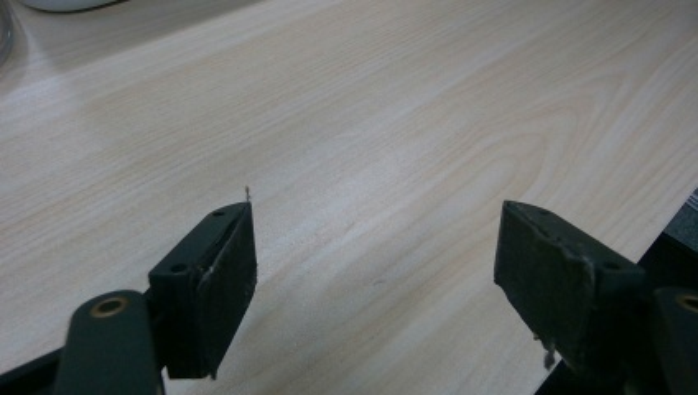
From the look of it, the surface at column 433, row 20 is 20.4 centimeters from the camera.
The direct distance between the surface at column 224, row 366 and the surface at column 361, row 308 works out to 4.6 centimeters.
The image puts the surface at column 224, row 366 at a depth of 10.8 centimeters.
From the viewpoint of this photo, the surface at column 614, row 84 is 19.8 centimeters away.
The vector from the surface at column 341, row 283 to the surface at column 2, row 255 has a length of 11.1 centimeters.
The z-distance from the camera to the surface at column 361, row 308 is 12.2 centimeters.
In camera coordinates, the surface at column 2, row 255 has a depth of 11.5 centimeters.
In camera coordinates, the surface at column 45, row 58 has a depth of 15.6 centimeters.
